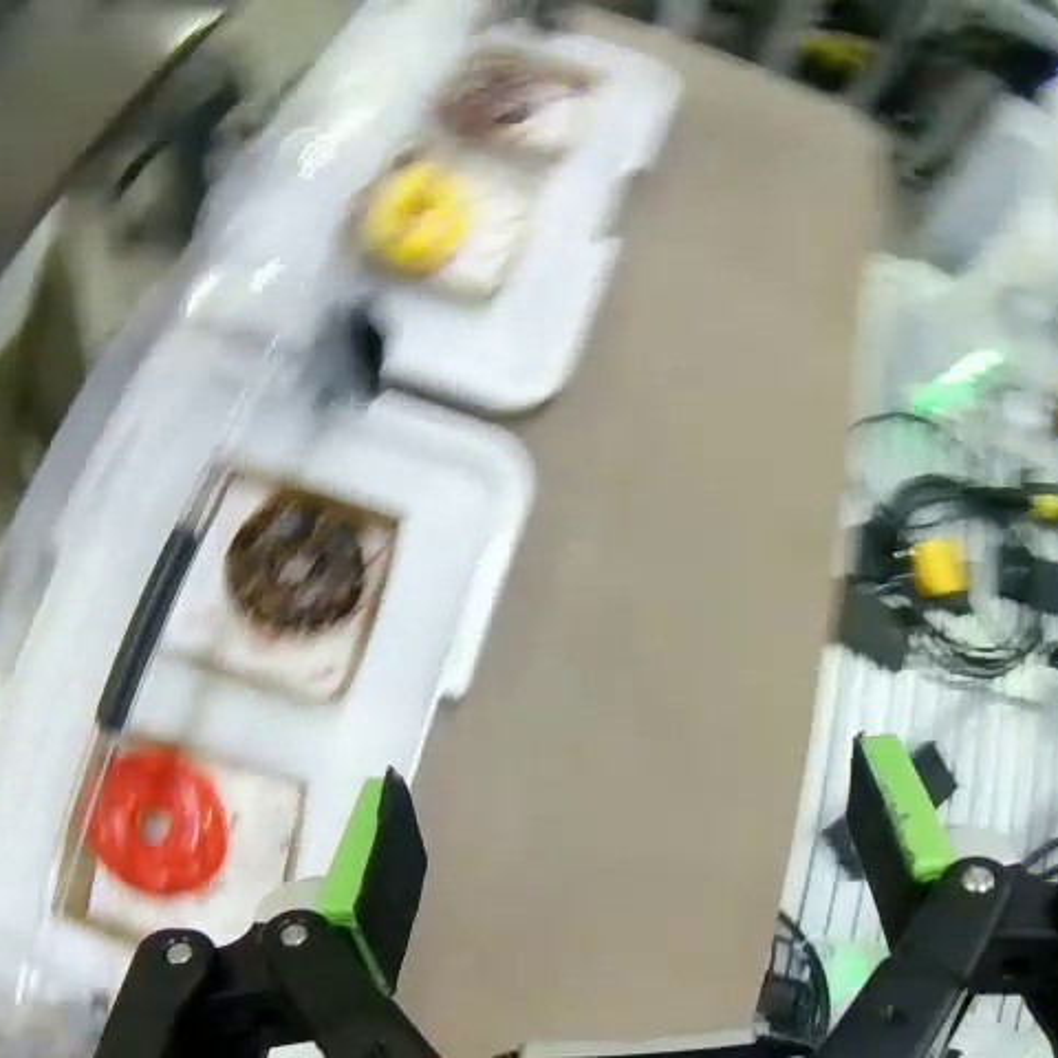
Q: Give your best guess for how wide the chocolate donut at (x=294, y=567) is.
A. 16 cm
B. 9 cm
A: B. 9 cm
Q: Camera-wise, the red donut at (x=157, y=832) or the chocolate donut at (x=294, y=567), which is closer?
A. the red donut
B. the chocolate donut
A: A. the red donut
